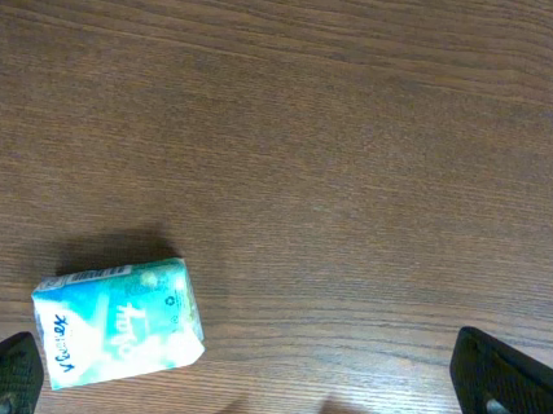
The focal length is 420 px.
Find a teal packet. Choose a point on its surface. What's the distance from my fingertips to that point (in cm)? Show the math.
Where the fingertips would meet: pixel (246, 353), depth ~ 9.5 cm
Teal packet: pixel (117, 316), depth ~ 20.1 cm
Ahead = object depth - fingertip depth = 20.1 - 9.5 = 10.6 cm
Right of the fingertips ~ -6.3 cm
Down from the fingertips ~ 2.0 cm
Total distance = sqrt(ahead**2 + right**2 + down**2) = sqrt(10.6**2 + (-6.3)**2 + 2.0**2) = 12.5 cm
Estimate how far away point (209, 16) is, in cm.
22.3
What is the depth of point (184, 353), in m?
0.211
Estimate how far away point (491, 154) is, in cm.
24.3
